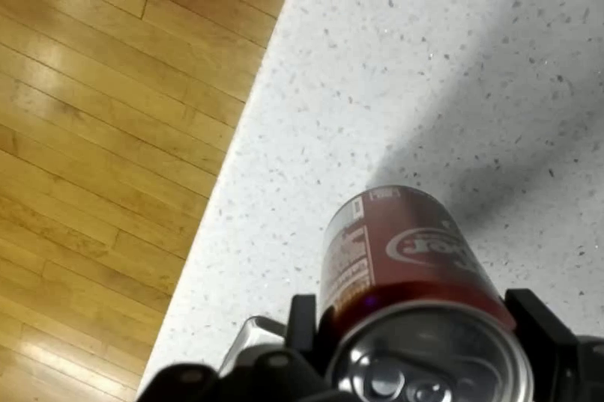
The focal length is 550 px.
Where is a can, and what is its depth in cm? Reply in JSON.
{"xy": [430, 361], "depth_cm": 13.9}
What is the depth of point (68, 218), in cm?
128.9
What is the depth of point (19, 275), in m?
1.38
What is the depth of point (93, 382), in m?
1.51
